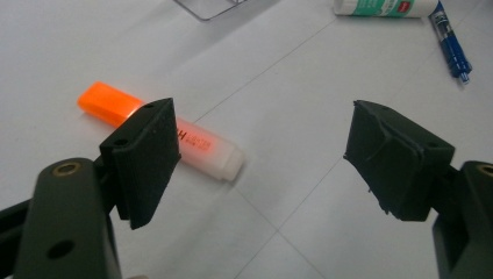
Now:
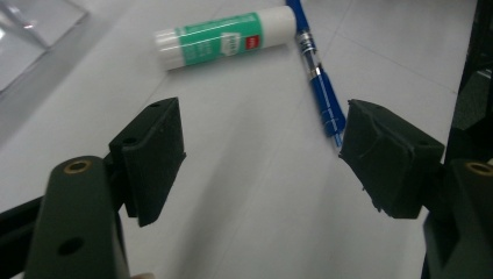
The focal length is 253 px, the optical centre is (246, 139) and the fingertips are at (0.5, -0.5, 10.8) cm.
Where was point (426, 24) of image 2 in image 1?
out of view
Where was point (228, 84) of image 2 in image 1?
[378, 32]
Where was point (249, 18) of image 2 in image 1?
out of view
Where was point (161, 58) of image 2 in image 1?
[340, 0]
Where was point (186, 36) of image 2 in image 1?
out of view
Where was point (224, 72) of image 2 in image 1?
[375, 25]
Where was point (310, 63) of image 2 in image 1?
[443, 30]
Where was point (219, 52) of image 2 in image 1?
[379, 8]
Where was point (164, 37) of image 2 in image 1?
out of view
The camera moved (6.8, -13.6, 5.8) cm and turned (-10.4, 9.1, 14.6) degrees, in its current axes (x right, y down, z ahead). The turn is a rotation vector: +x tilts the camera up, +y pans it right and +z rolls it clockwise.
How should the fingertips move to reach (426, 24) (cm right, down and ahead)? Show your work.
Same point in image 1: out of view, so can't triangulate
Depth by eye ≈ 22.4 cm
Right of the camera ≈ 16.1 cm
Down from the camera ≈ -10.3 cm
Offset = (right, down, depth) - fingertips = (16.1, -10.3, 22.4) - (0.5, -0.5, 10.8) = (15.6, -9.8, 11.6) cm
Between the fingers? no
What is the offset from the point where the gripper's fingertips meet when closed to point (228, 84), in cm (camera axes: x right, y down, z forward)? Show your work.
Same point in image 1: (378, 32)
Lens distortion: small
Without the rotation = (378, 32) rotated by (10.4, -9.1, -14.6) degrees = (304, -46)
Parallax in y = -46 - 84 = -130 px
Pixels from centre = -46 - 139 = -185 px
Depth = (focal length × move down - pixels from centre × move ahead) / parallax = (253 × (-13.6) - (-185) × 5.8) / (-130) = (-3440.8 - (-1073)) / (-130) = -2367.8 / (-130) = 18.2 cm
Right of the camera = (x - centre x) × depth / focal length = (228 - 246) × 18.2 / 253 = -1.3 cm
Down from the camera = (y - centre y) × depth / focal length = (84 - 139) × 18.2 / 253 = -4.0 cm
Offset = (right, down, depth) - fingertips = (-1.3, -4.0, 18.2) - (0.5, -0.5, 10.8) = (-1.8, -3.5, 7.4) cm
Between the fingers? no
